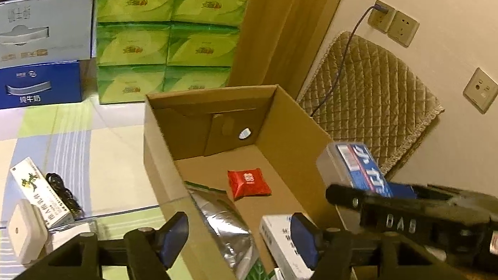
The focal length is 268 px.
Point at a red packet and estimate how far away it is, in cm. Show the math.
Position in the image: (248, 183)
Endpoints: (230, 186), (265, 180)
Apparent span = √((265 − 230)² + (186 − 180)²) = 36 px
Actual span ≈ 5.7 cm
Distance from the camera = focal length × actual span / apparent span = 268 × 5.7 / 36 = 42.4 cm
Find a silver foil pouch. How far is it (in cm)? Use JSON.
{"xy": [223, 221], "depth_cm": 30.8}
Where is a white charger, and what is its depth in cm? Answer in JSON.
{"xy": [25, 236], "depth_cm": 21.1}
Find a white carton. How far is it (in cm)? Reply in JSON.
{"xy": [280, 243], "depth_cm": 30.2}
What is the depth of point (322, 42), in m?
0.894
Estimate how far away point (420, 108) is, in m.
0.568
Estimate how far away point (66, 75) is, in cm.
40.0
